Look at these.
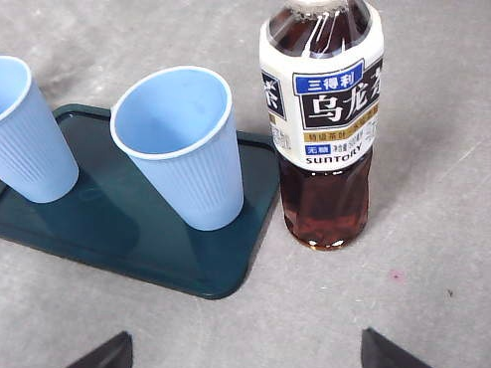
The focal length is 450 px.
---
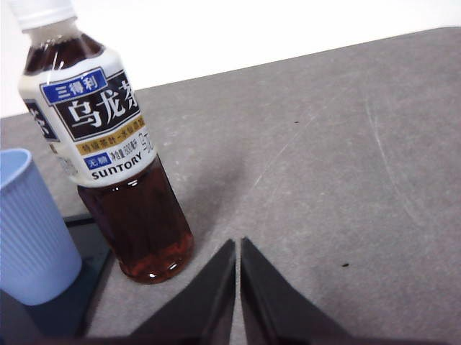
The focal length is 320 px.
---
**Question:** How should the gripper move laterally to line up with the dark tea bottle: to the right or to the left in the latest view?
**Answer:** left

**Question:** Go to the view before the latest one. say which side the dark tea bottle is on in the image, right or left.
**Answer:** right

